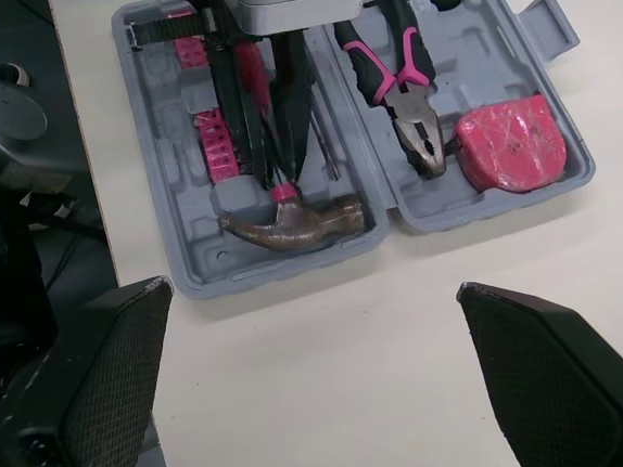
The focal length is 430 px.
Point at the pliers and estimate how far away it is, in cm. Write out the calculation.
Position in the image: (402, 92)
Edge pixels: (370, 105), (435, 77)
Size in the image = sqrt((435 - 370)^2 + (105 - 77)^2) = 71 px
Physical size ≈ 4.3 cm
Depth = focal length * physical size / size in the image = 430 * 4.3 / 71 = 26.0 cm
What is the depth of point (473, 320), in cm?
9.8
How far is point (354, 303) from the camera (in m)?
0.23
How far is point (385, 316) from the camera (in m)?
0.23
